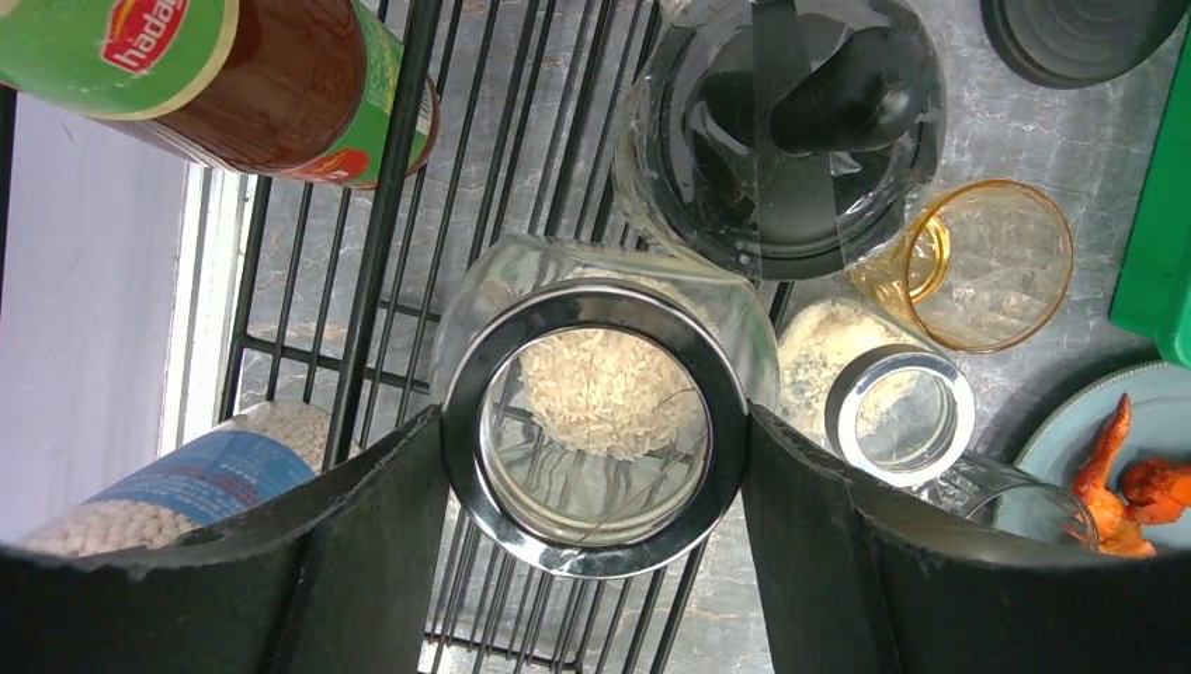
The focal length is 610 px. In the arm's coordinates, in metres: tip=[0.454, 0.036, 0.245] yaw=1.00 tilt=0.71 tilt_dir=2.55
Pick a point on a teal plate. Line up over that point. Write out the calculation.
Teal plate: pixel (1155, 382)
Going straight down, the gripper lands at: (595, 416)
Gap right in the image ≈ 0.357 m
Gap up in the image ≈ -0.044 m, ignoring height (the point only appears above the landing spot because of the viewpoint)
Image right, in the arm's axes = (cos(yaw), sin(yaw)) = (cos(1.00), sin(1.00)) = (0.540, 0.841)
Image up, in the arm's axes = (-sin(yaw), cos(yaw)) = (-0.841, 0.540)
Move = gap right × image right + gap up × image up = 0.357 × (0.540, 0.841) + (-0.044) × (-0.841, 0.540) = (0.230, 0.276) m
New position = tip + move = (0.454, 0.036) + (0.230, 0.276) = (0.684, 0.312) m
Distance to move = √(0.230² + 0.276²) = 0.359 m
Lined up to begin with (within 0.02 m)? 0.359 ≥ 0.02, so no
